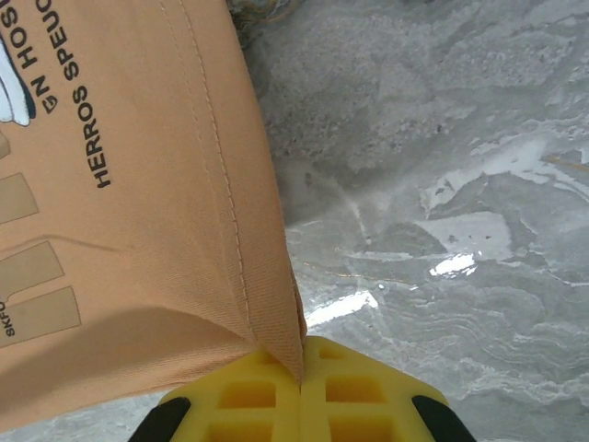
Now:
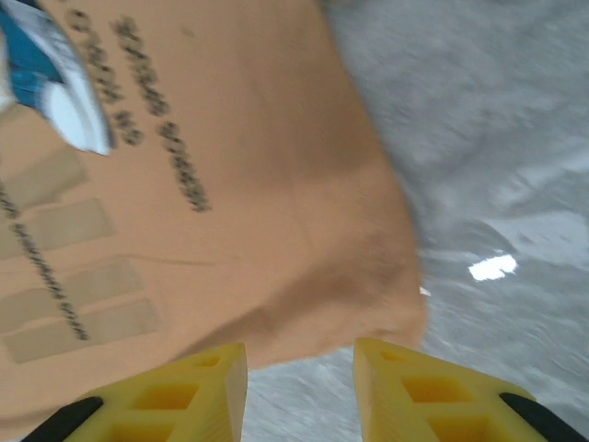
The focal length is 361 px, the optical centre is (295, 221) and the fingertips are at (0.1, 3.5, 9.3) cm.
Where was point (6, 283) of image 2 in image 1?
out of view
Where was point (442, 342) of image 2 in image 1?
[383, 338]
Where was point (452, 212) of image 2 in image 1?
[385, 215]
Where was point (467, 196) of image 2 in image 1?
[398, 200]
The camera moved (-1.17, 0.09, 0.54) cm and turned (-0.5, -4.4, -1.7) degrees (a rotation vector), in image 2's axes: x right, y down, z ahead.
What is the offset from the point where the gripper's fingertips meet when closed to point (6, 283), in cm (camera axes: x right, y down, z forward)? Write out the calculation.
Match in image 1: out of view, so can't triangulate
Depth ≈ 18.0 cm
Right of the camera ≈ -14.6 cm
Down from the camera ≈ 3.1 cm
From the fingertips = (right, down, depth) - fingertips = (-14.6, 3.1, 18.0) - (0.1, 3.5, 9.3) = (-14.7, -0.4, 8.7) cm
Between the fingers? no
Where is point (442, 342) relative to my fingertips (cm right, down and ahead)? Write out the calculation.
Match in image 1: (383, 338)
Lens distortion: small
Without the rotation = (383, 338) rotated by (0.5, 4.4, 1.7) degrees = (409, 340)
Parallax in x = 409 - 442 = -33 px
Pixels from centre = 409 - 295 = 114 px
Depth = (focal length * move right - pixels from centre * move ahead) / parallax = (361 * (-1.17) - 114 * 0.54) / (-33) = (-422.37 - 61.56) / (-33) = -483.93 / (-33) = 14.7 cm
Right of the camera = (x - centre x) * depth / focal length = (442 - 295) * 14.7 / 361 = 6.0 cm
Down from the camera = (y - centre y) * depth / focal length = (342 - 221) * 14.7 / 361 = 4.9 cm
From the fingertips = (right, down, depth) - fingertips = (6.0, 4.9, 14.7) - (0.1, 3.5, 9.3) = (5.9, 1.4, 5.4) cm
Between the fingers? no
